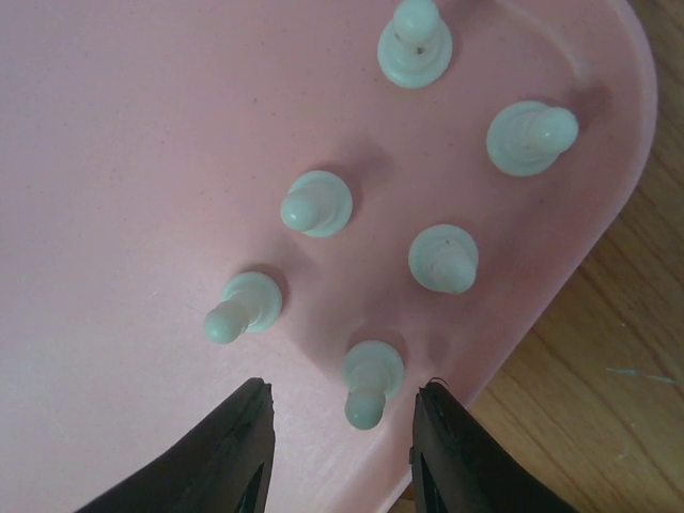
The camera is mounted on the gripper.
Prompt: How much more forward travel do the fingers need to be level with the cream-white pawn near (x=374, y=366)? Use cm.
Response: 0.9

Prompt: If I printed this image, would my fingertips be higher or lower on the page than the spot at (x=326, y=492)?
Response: Higher

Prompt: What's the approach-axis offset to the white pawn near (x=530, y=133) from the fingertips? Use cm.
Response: 0.7

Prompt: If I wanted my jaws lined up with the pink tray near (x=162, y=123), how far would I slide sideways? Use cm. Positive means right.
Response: -4.8

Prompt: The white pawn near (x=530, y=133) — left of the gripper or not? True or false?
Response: False

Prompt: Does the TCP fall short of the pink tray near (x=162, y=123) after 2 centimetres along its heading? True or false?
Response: True

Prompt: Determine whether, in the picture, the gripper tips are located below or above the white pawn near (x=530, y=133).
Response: Below

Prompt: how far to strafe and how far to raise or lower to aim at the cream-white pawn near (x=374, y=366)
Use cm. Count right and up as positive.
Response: (+0.7, +0.4)

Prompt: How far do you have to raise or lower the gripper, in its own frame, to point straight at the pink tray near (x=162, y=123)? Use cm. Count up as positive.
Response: +5.6

